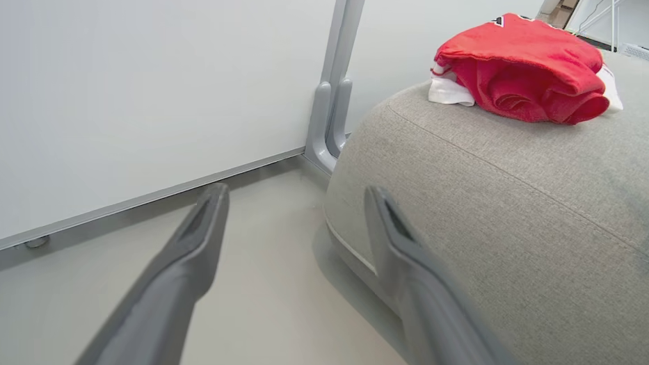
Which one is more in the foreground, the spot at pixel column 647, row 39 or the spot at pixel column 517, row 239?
The spot at pixel column 517, row 239
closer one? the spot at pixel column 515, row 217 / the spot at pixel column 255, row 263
The spot at pixel column 515, row 217
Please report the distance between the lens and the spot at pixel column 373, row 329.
551 millimetres
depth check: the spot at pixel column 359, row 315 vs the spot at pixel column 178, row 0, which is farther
The spot at pixel column 359, row 315
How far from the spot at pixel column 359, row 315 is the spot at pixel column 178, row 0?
548 millimetres
